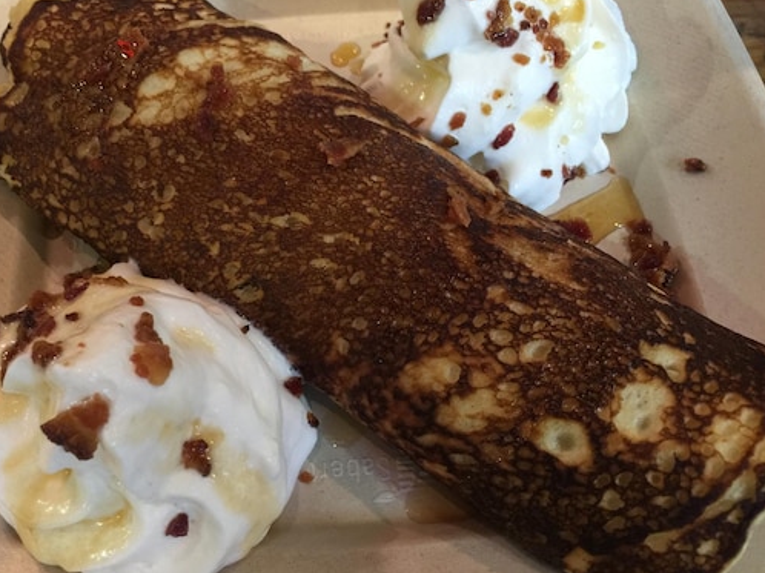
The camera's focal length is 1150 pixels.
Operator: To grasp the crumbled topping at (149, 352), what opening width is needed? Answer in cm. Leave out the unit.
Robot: 0.8
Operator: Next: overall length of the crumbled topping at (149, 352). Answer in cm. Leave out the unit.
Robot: 1.5
